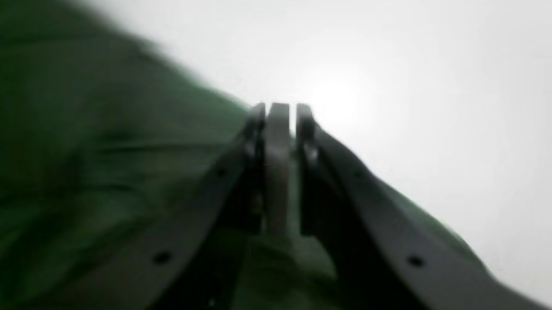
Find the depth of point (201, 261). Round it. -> Around 6 centimetres.
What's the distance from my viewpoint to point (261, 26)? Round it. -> Around 21 centimetres.
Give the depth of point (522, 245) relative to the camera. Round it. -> Around 22 centimetres.
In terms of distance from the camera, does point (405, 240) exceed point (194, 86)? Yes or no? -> No.
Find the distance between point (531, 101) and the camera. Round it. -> Around 22 centimetres.
